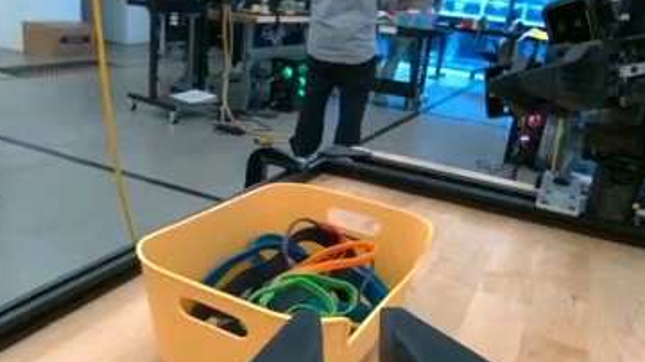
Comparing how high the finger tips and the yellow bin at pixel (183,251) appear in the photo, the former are lower.
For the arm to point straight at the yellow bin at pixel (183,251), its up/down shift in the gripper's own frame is 0.097 meters down.
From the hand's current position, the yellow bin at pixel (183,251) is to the left.
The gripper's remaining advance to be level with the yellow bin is 0.270 meters.
